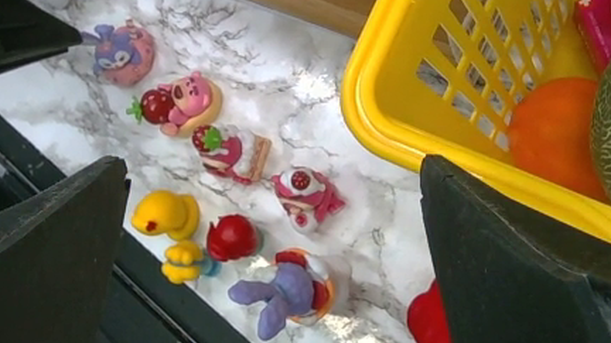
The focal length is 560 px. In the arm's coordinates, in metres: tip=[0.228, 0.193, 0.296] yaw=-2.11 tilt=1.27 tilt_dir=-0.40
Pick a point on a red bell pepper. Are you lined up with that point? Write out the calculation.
Red bell pepper: pixel (426, 318)
Spot straight below the gripper: (445, 252)
Error right in the picture ≈ -0.008 m
Error up in the picture ≈ -0.042 m
Picture right, in the arm's axes = (cos(yaw), sin(yaw)) = (cos(-2.11), sin(-2.11)) = (-0.513, -0.858)
Picture up, in the arm's axes = (-sin(yaw), cos(yaw)) = (0.858, -0.513)
Move = error right × picture right + error up × picture up = -0.008 × (-0.513, -0.858) + (-0.042) × (0.858, -0.513) = (-0.032, 0.028) m
Goal = tip + move = (0.228, 0.193) + (-0.032, 0.028) = (0.196, 0.221) m
Length of the move = √((-0.032)² + 0.028²) = 0.043 m
Lined up (within 0.02 m)? 0.043 ≥ 0.02, so no
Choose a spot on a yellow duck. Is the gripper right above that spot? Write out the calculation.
Yellow duck: pixel (169, 212)
Spot straight below the gripper: (445, 252)
Error right in the picture ≈ -0.207 m
Error up in the picture ≈ 0.037 m
Picture right, in the arm's axes = (cos(yaw), sin(yaw)) = (cos(-2.11), sin(-2.11)) = (-0.513, -0.858)
Picture up, in the arm's axes = (-sin(yaw), cos(yaw)) = (0.858, -0.513)
Move = error right × picture right + error up × picture up = -0.207 × (-0.513, -0.858) + 0.037 × (0.858, -0.513) = (0.138, 0.159) m
Goal = tip + move = (0.228, 0.193) + (0.138, 0.159) = (0.366, 0.352) m
Length of the move = √(0.138² + 0.159²) = 0.211 m
Lined up (within 0.02 m)? 0.211 ≥ 0.02, so no
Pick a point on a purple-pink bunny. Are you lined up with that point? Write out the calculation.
Purple-pink bunny: pixel (125, 50)
Spot straight below the gripper: (445, 252)
Error right in the picture ≈ -0.275 m
Error up in the picture ≈ 0.196 m
Picture right, in the arm's axes = (cos(yaw), sin(yaw)) = (cos(-2.11), sin(-2.11)) = (-0.513, -0.858)
Picture up, in the arm's axes = (-sin(yaw), cos(yaw)) = (0.858, -0.513)
Move = error right × picture right + error up × picture up = -0.275 × (-0.513, -0.858) + 0.196 × (0.858, -0.513) = (0.309, 0.135) m
Goal = tip + move = (0.228, 0.193) + (0.309, 0.135) = (0.537, 0.328) m
Length of the move = √(0.309² + 0.135²) = 0.337 m
Lined up (within 0.02 m)? 0.337 ≥ 0.02, so no
